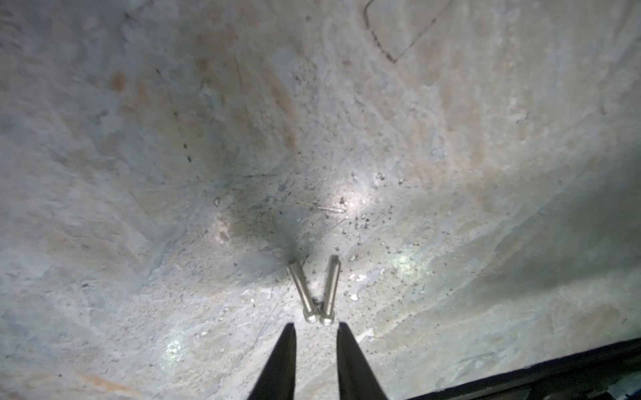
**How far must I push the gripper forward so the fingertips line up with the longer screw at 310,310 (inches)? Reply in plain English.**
The axial distance from the jaws to the longer screw at 310,310 is 0.9 inches.

